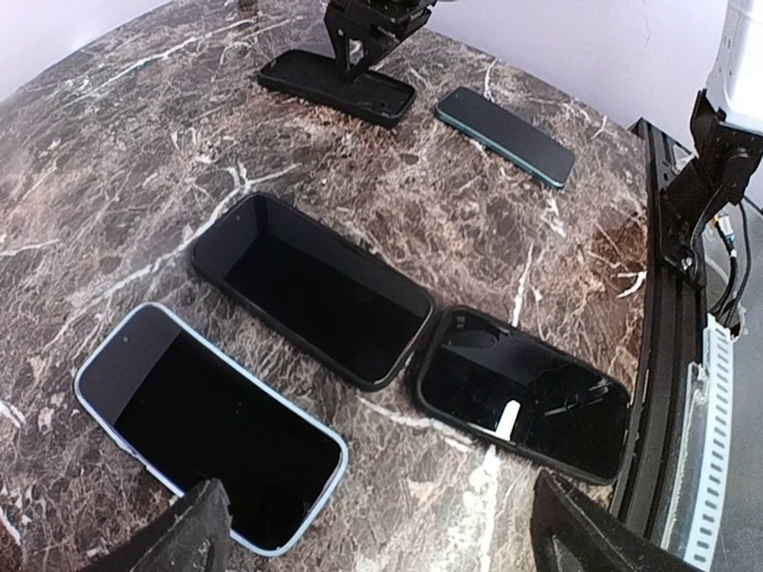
is the glossy black phone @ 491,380 on the left or right of the robot's hand in this shot?

right

Is the black case @ 253,309 close enough for the gripper's fingertips, given they can travel 110mm at most?

Nope.

Would the gripper's fingertips be short of the glossy black phone after a 54mm push forward?

Yep.

